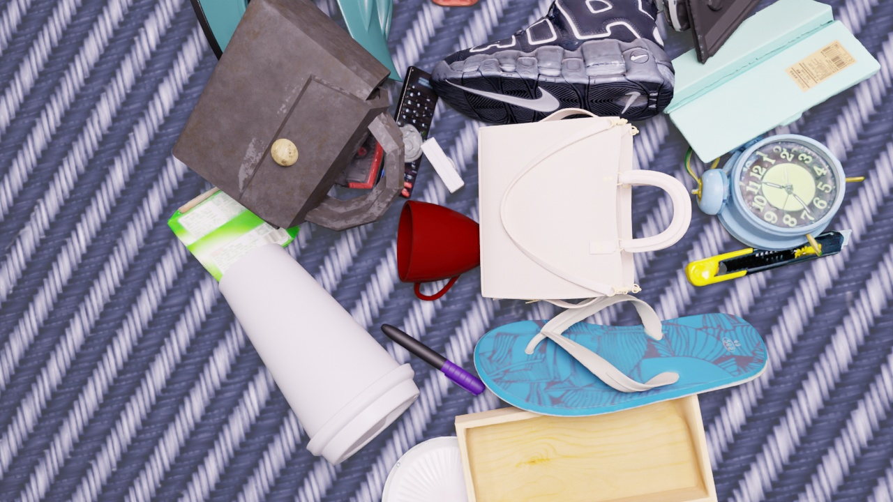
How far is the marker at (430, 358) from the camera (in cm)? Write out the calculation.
Opposite edges: (382, 324), (483, 391)
Physical size across the line of sight ~ 13.4 cm
Size in the image = sqrt((483 - 382)**2 + (391 - 324)**2) = 121 px
Focal length ~ 640 px
Depth = focal length * physical size / size in the image = 640 * 13.4 / 121 = 70.9 cm
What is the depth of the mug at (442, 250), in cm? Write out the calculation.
Opposite edges: (430, 203), (430, 300)
Physical size across the line of sight ~ 10.5 cm
Size in the image = 300 - 203 = 97 px
Depth = focal length * physical size / size in the image = 640 * 10.5 / 97 = 69.3 cm
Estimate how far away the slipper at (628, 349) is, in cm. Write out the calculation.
Opposite edges: (476, 371), (767, 360)
Physical size across the line of sight ~ 29.2 cm
Size in the image = sqrt((767 - 476)**2 + (371 - 360)**2) = 291 px
Depth = focal length * physical size / size in the image = 640 * 29.2 / 291 = 64.2 cm
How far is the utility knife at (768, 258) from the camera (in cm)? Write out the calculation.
Opposite edges: (686, 276), (849, 237)
Physical size across the line of sight ~ 17.6 cm
Size in the image = sqrt((849 - 686)**2 + (276 - 237)**2) = 168 px
Depth = focal length * physical size / size in the image = 640 * 17.6 / 168 = 67.0 cm
